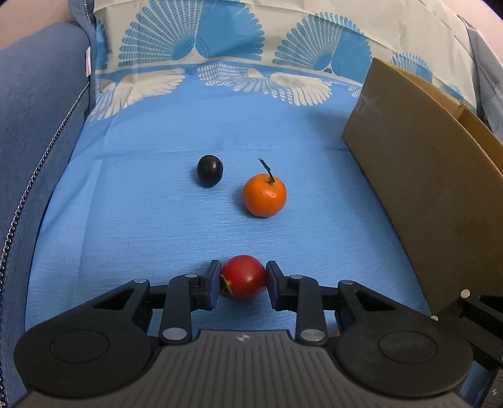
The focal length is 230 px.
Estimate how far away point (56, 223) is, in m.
0.169
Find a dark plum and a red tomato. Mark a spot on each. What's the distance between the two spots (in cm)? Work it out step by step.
Dark plum: at (209, 171), depth ≈ 20.6 cm
Red tomato: at (243, 276), depth ≈ 13.7 cm
Difference across the image ≈ 8.1 cm
Depth difference = 20.6 - 13.7 = 6.9 cm
Straight-line distance = sqrt(difference across the image^2 + depth difference^2) = sqrt(8.1^2 + 6.9^2) = 10.6 cm
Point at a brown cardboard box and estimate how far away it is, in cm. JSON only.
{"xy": [431, 185], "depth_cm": 16.8}
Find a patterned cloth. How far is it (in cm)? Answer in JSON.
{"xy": [219, 47], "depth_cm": 35.8}
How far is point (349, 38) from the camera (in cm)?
38.3
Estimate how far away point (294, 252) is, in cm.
18.9
